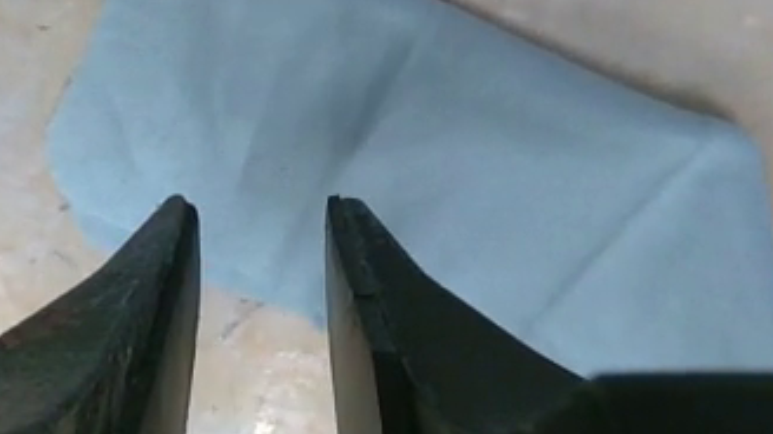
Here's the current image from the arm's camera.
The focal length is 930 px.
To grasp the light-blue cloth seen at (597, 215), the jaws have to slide right.
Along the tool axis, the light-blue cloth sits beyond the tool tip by ten millimetres.
